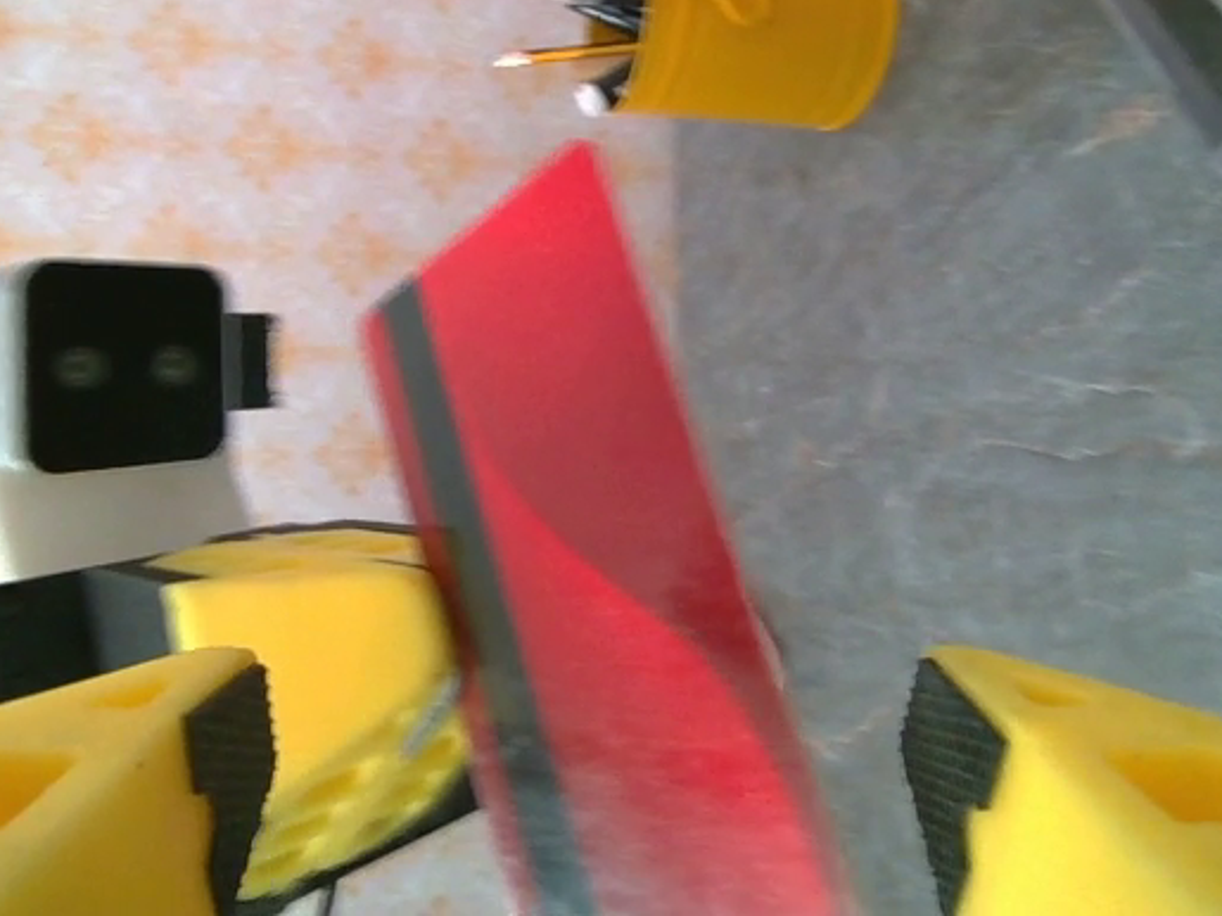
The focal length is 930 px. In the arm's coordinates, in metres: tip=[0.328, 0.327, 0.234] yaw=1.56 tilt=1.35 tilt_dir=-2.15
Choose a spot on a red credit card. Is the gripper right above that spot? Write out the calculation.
Red credit card: at (646, 784)
Spot straight below the gripper: (686, 680)
Gap right in the image: about -0.007 m
Gap up in the image: about -0.012 m
Image right, in the arm's axes = (cos(yaw), sin(yaw)) = (cos(1.56), sin(1.56)) = (0.011, 1.000)
Image up, in the arm's axes = (-sin(yaw), cos(yaw)) = (-1.000, 0.011)
Move = gap right * image right + gap up * image up = -0.007 * (0.011, 1.000) + (-0.012) * (-1.000, 0.011) = (0.012, -0.007) m
New position = tip + move = (0.328, 0.327) + (0.012, -0.007) = (0.340, 0.320) m
Distance to move = sqrt(0.012^2 + (-0.007)^2) = 0.014 m
Lined up (within 0.02 m)? 0.014 < 0.02, so yes
